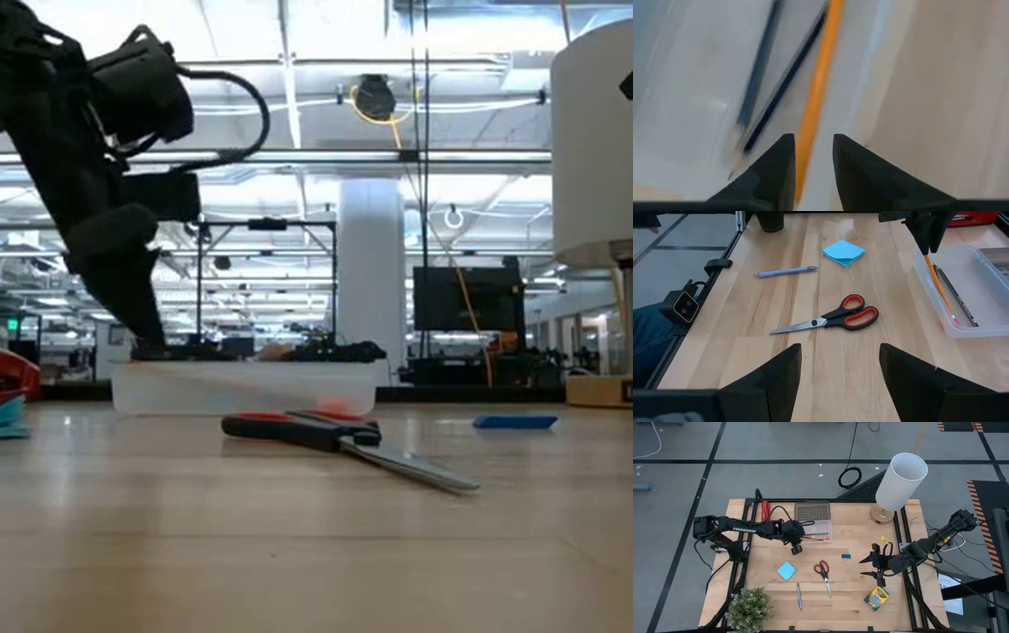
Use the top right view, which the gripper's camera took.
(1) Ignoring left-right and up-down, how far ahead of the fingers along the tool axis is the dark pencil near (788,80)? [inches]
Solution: Approx. 2.4 inches
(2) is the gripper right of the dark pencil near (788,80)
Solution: Yes
